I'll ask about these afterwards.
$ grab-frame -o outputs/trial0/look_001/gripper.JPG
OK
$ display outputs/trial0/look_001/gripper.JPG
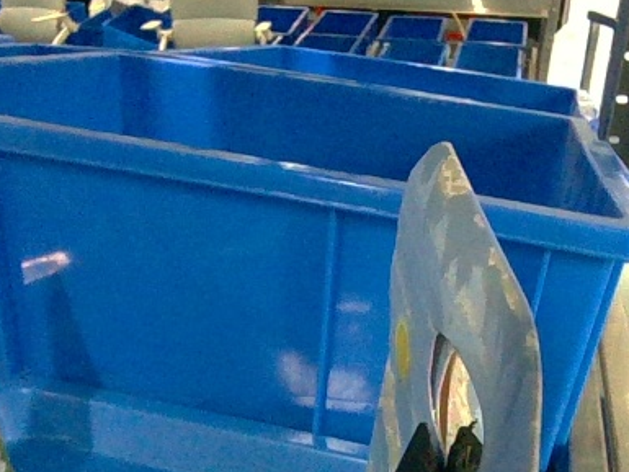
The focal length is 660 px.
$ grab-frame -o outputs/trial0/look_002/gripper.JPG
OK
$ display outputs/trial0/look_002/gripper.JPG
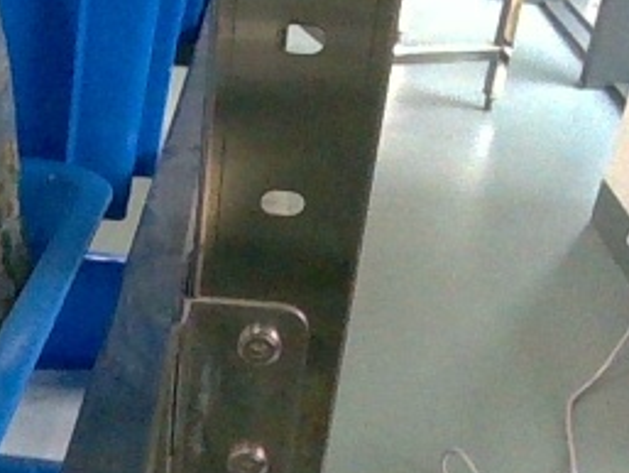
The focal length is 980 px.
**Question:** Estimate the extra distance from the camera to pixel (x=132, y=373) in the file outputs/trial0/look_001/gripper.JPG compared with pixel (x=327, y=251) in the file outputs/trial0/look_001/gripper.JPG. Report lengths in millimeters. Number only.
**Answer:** 68

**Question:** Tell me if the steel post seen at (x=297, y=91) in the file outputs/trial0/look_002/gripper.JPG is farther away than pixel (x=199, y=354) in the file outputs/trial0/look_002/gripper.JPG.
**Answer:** Nope.

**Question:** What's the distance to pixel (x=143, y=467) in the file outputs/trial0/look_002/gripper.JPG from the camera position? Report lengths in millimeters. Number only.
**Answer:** 238

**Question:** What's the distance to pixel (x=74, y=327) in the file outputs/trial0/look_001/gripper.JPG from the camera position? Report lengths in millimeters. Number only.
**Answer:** 383

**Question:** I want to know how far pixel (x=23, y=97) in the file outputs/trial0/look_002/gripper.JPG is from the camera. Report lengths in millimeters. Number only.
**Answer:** 408

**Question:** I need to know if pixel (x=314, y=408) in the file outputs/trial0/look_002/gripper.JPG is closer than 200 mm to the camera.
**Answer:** Nope.

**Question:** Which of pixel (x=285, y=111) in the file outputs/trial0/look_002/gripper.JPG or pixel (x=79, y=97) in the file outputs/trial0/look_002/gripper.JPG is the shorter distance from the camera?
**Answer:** pixel (x=285, y=111) in the file outputs/trial0/look_002/gripper.JPG

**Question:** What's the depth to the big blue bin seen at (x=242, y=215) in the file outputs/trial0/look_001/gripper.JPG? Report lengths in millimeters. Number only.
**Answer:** 323

